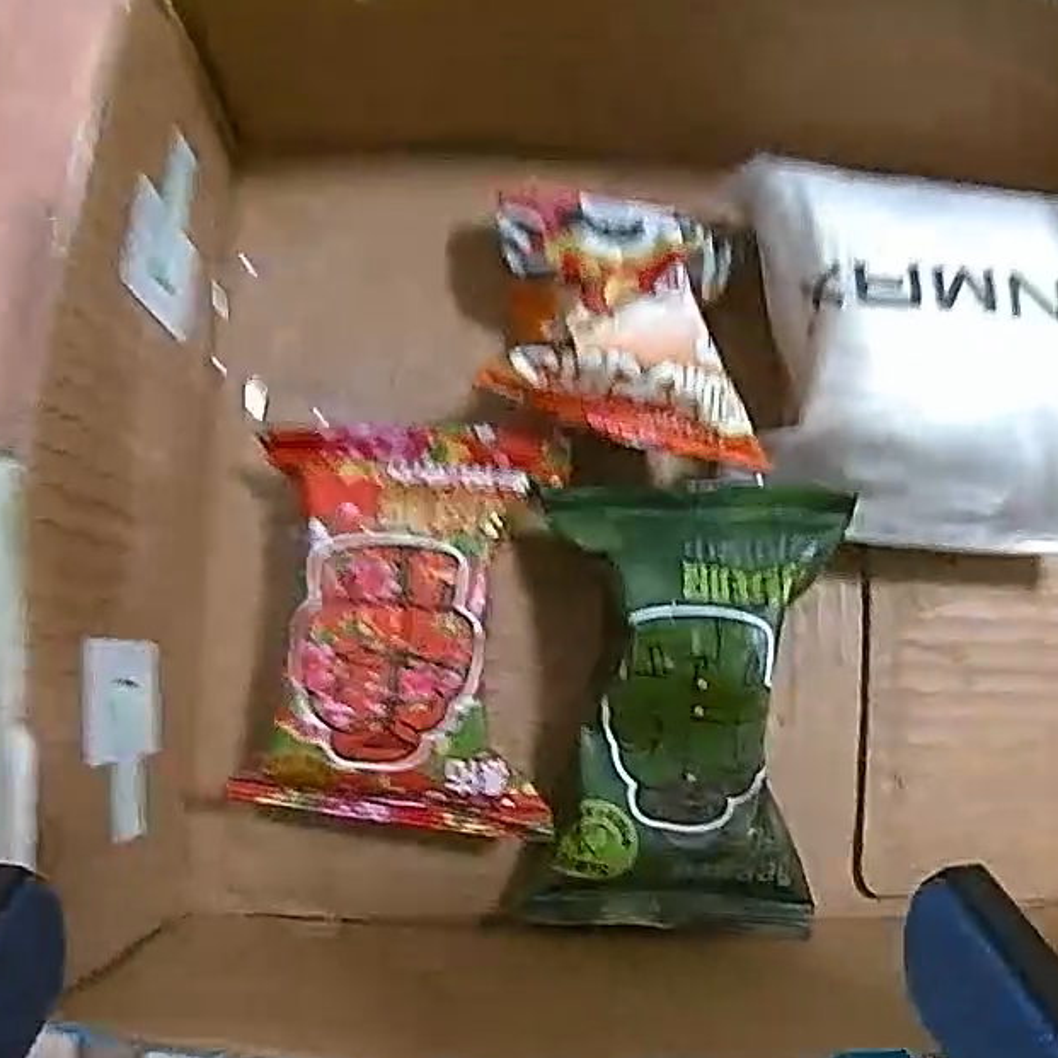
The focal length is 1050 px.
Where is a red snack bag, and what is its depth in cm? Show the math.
Position in the image: (397, 638)
Edge pixels: (387, 823), (403, 427)
Apparent size = sqrt((403 - 387)^2 + (823 - 427)^2) = 396 px
Physical size ≈ 10.3 cm
Depth = focal length * physical size / apparent size = 1050 * 10.3 / 396 = 27.3 cm
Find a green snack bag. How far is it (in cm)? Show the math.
Position in the image: (687, 709)
Edge pixels: (662, 929), (700, 486)
Apparent size = sqrt((700 - 662)^2 + (929 - 486)^2) = 445 px
Physical size ≈ 11.9 cm
Depth = focal length * physical size / apparent size = 1050 * 11.9 / 445 = 28.1 cm
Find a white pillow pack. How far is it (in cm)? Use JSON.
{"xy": [943, 368], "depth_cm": 25.0}
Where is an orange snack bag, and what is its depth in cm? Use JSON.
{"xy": [617, 322], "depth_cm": 25.3}
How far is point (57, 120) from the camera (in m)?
0.325
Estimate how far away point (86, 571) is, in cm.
22.3
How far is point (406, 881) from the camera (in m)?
0.290
